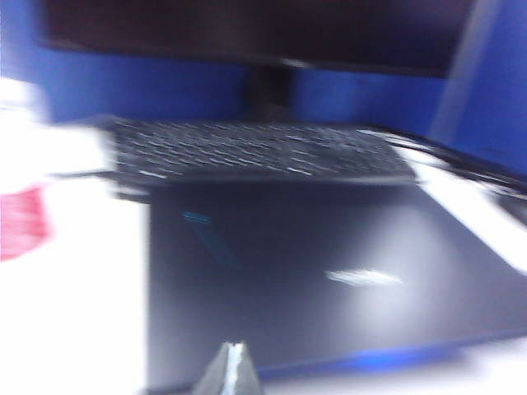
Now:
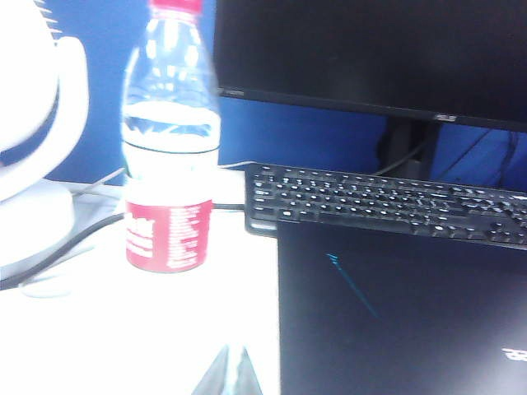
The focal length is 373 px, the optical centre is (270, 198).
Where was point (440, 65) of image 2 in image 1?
[283, 11]
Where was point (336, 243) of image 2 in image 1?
[197, 200]
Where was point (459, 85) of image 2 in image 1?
[303, 31]
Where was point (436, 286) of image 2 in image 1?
[285, 228]
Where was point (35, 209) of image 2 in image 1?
out of view
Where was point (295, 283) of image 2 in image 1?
[154, 249]
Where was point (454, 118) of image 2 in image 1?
[303, 63]
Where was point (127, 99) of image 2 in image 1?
out of view
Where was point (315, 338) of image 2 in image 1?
[172, 300]
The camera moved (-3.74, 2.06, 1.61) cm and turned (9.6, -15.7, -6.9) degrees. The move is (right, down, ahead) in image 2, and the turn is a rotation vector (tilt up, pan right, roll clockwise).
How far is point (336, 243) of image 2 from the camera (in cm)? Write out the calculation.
In image 1: (197, 200)
Lens distortion: small
Without the rotation = (197, 200) rotated by (-9.6, 15.7, 6.9) degrees = (296, 260)
Shift in x = 296 - 336 = -40 px
Pixels from centre = 296 - 270 = 26 px
Depth = (focal length * move right - pixels from centre * move ahead) / shift = (373 * (-3.74) - 26 * 1.61) / (-40) = (-1395.02 - 41.86) / (-40) = -1436.88 / (-40) = 35.9 cm
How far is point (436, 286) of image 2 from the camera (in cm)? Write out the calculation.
In image 1: (285, 228)
Lens distortion: small
Without the rotation = (285, 228) rotated by (-9.6, 15.7, 6.9) degrees = (385, 304)
Shift in x = 385 - 436 = -51 px
Pixels from centre = 385 - 270 = 115 px
Depth = (focal length * move right - pixels from centre * move ahead) / shift = (373 * (-3.74) - 115 * 1.61) / (-51) = (-1395.02 - 185.15) / (-51) = -1580.17 / (-51) = 31.0 cm
